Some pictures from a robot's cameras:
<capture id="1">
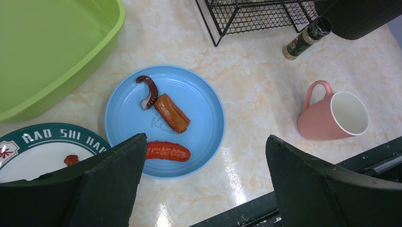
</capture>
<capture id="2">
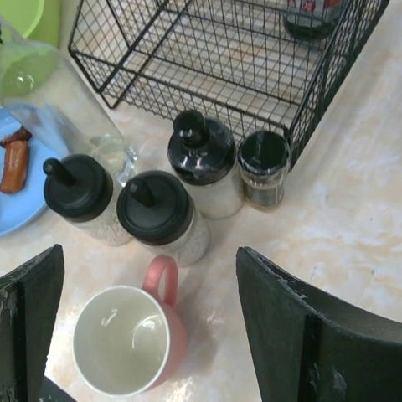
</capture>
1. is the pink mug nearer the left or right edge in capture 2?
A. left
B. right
A. left
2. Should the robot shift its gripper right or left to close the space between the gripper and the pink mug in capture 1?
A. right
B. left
A. right
